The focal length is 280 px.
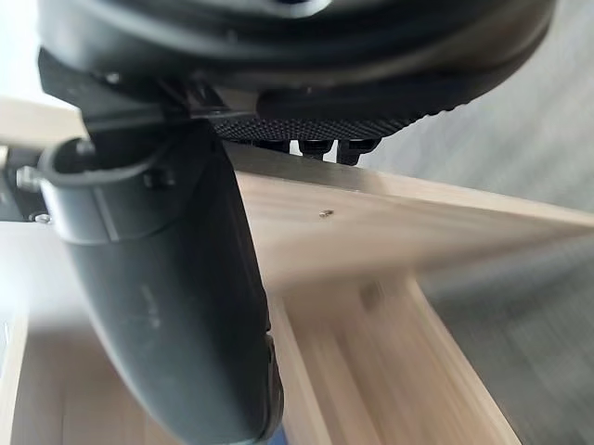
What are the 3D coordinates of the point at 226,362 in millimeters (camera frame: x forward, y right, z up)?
(66, -18, -32)

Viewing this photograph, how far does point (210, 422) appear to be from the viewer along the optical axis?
0.07 m

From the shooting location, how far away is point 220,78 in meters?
0.05

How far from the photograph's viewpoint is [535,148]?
1.862 feet

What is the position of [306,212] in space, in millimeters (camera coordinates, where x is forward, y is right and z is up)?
(128, 2, 6)

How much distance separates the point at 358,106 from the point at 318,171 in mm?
48

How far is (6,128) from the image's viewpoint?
0.06 metres

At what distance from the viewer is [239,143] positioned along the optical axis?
91mm

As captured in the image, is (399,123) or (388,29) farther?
(399,123)

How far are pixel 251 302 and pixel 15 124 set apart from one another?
0.07m

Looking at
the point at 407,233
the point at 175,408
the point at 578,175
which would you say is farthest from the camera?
the point at 578,175

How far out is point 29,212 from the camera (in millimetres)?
77

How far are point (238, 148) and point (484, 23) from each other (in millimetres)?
69

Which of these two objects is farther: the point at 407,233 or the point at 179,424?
the point at 407,233

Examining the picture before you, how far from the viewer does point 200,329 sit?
0.195 ft

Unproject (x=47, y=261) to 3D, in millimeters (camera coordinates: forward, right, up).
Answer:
(154, -141, -20)

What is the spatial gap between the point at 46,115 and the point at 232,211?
0.160 feet

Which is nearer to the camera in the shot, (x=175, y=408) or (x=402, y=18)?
(x=402, y=18)

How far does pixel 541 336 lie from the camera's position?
55.9 cm

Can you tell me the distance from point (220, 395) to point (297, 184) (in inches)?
2.75

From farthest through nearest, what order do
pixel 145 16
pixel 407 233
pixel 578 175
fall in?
pixel 578 175
pixel 407 233
pixel 145 16

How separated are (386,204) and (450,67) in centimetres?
8.3

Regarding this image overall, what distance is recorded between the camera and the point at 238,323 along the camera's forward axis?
2.65 inches
